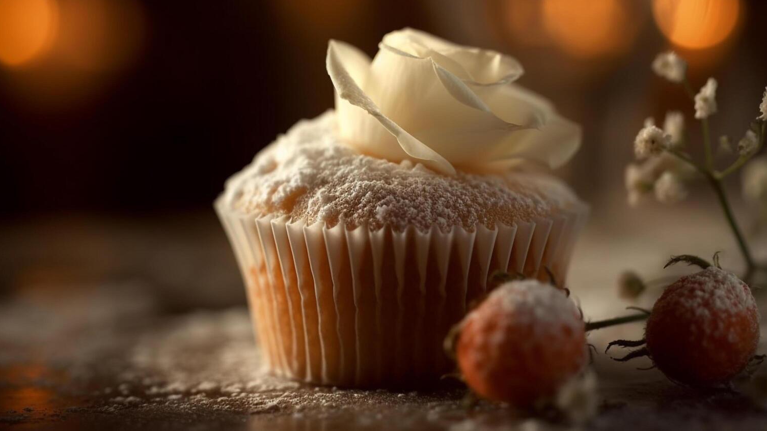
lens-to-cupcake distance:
21 cm
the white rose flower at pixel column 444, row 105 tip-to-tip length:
5 cm
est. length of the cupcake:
7 cm
